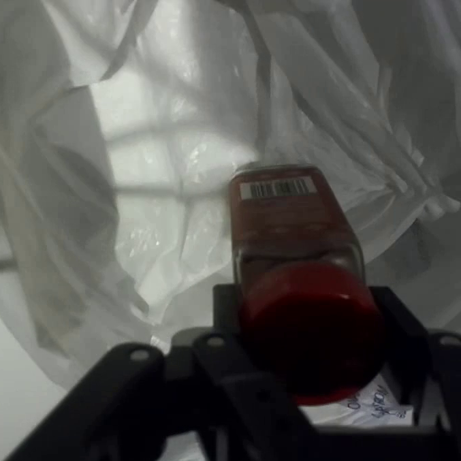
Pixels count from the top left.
Find the true width of the red-capped bottle located at [311, 319]. Use mm.
40 millimeters
camera to the red-capped bottle located at [311, 319] distance pls
Use mm.
137 millimeters
